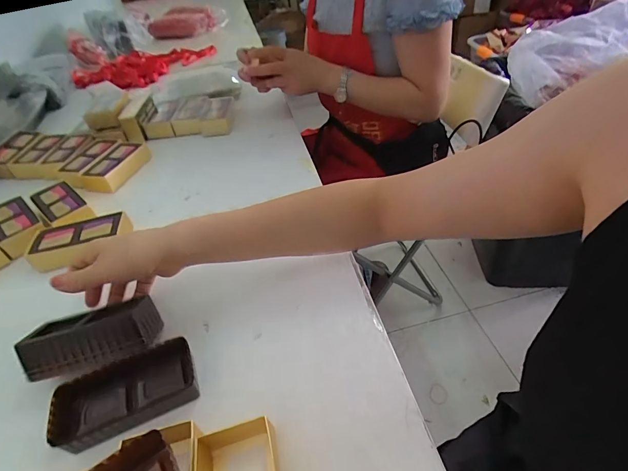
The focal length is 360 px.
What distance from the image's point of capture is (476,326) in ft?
3.75

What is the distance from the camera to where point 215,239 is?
366 mm

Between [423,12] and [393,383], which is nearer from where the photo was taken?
[393,383]

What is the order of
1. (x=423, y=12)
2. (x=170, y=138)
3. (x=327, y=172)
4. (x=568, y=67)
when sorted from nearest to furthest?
1. (x=423, y=12)
2. (x=170, y=138)
3. (x=327, y=172)
4. (x=568, y=67)

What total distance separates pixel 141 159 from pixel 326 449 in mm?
559

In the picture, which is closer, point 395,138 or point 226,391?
point 226,391

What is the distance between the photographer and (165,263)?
35.7 centimetres

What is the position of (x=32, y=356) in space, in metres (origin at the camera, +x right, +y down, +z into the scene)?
(-0.252, 0.109, 0.332)

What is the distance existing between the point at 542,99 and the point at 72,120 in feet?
3.90

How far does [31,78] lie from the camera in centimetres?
85.3

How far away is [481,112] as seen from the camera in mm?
734

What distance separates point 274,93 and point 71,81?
1.989ft

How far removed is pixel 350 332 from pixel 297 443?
4.58 inches

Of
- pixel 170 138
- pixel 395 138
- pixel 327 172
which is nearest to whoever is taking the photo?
pixel 170 138

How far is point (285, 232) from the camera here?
37.8 cm

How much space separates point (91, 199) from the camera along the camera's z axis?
0.61 m

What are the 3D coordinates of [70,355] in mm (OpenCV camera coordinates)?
(-218, 108, 332)

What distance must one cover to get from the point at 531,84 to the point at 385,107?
1.548ft

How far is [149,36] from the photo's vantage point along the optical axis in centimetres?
111.4

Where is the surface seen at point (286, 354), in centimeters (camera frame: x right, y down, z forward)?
(-2.7, 11.7, 35.8)

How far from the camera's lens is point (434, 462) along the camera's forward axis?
273 millimetres

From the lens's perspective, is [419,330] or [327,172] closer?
[327,172]

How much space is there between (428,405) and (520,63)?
96.8cm
